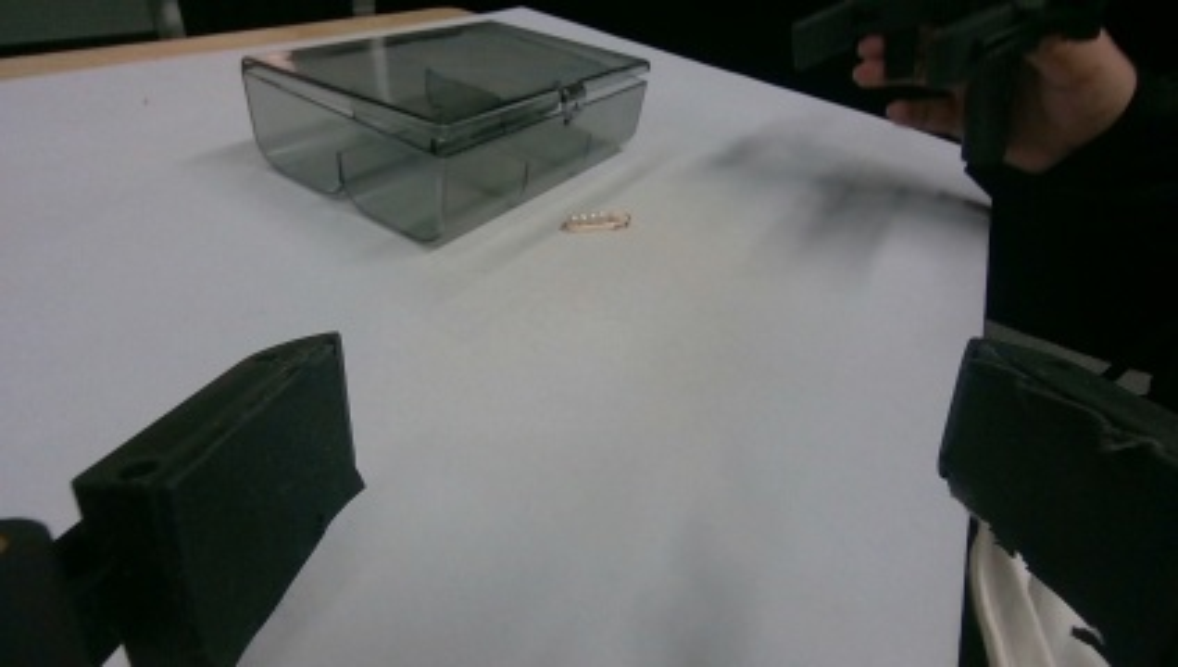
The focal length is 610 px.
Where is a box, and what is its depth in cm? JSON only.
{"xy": [434, 120], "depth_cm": 23.9}
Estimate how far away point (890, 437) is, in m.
0.218
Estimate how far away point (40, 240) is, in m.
0.227
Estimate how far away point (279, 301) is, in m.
0.222
